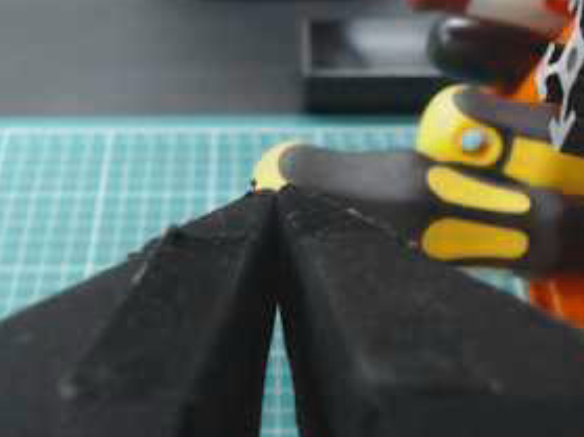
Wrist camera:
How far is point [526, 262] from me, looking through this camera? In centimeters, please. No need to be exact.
about 31 centimeters
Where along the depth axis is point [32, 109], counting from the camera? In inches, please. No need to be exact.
about 24 inches
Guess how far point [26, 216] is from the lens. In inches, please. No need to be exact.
about 22 inches
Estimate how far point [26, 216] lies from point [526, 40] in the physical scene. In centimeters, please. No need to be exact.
about 25 centimeters
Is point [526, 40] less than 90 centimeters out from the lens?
yes
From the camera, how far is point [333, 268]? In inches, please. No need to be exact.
about 5 inches
